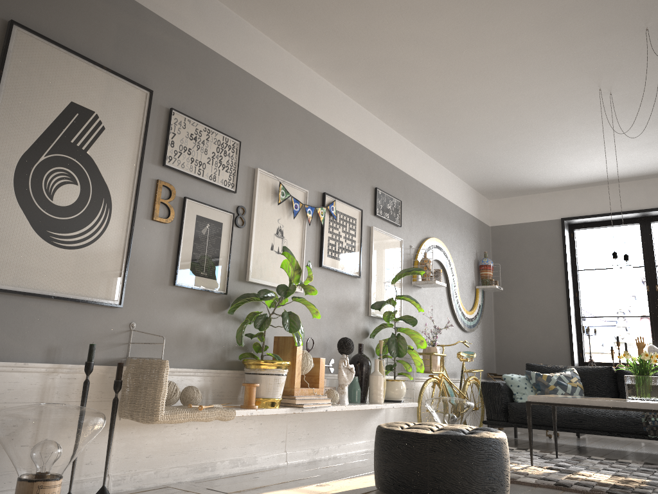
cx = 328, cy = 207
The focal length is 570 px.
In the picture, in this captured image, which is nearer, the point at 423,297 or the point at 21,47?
the point at 21,47

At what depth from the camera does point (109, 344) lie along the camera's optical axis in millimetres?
2881

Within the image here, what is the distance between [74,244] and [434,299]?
4148 mm

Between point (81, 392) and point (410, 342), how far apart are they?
3459mm

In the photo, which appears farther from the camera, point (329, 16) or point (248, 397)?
point (329, 16)

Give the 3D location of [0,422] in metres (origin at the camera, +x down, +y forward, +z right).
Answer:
(0.81, 2.15, -1.24)

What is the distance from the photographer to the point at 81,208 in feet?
9.26

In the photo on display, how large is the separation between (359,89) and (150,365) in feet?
10.0

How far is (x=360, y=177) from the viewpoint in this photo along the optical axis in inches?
202

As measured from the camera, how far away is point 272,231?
157 inches

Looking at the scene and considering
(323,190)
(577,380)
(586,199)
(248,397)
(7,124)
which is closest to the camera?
(7,124)

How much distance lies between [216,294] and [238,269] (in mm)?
252

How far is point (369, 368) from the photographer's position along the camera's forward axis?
4.50 m

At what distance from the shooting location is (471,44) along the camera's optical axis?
4238mm

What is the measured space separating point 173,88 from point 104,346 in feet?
5.06

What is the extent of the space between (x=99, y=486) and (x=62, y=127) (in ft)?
5.72

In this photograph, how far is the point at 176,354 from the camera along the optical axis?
3214mm

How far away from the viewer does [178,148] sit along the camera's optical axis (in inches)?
133

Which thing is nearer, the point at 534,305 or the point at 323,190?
the point at 323,190

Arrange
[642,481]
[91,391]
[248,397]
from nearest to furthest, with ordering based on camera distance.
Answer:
[91,391] → [248,397] → [642,481]

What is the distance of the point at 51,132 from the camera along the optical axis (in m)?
2.74

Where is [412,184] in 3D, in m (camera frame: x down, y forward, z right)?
(-0.25, 5.99, 0.88)

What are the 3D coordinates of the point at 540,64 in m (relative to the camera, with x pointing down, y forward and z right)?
(-1.13, 4.45, 1.66)
